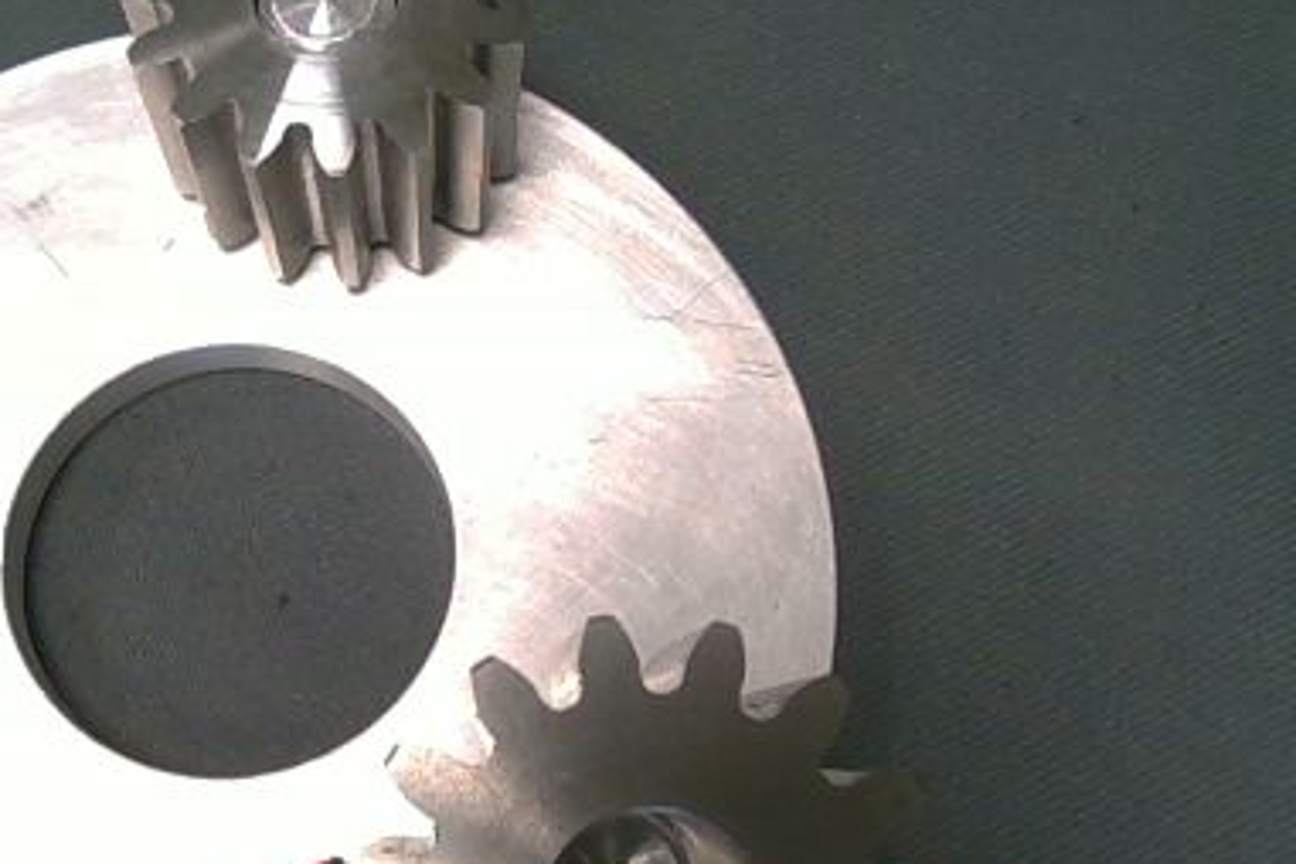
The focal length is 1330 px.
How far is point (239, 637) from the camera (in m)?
0.152
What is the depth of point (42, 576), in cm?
15.2
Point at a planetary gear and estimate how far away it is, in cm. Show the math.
Position in the image: (324, 22)
Edge pixels: (134, 40), (517, 70)
Span in pixels = √((517 - 134)² + (70 - 40)²) = 384 px
Physical span ≈ 3.9 cm
Depth = focal length × physical span / span in pixels = 1330 × 3.9 / 384 = 13.5 cm
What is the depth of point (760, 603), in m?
0.149
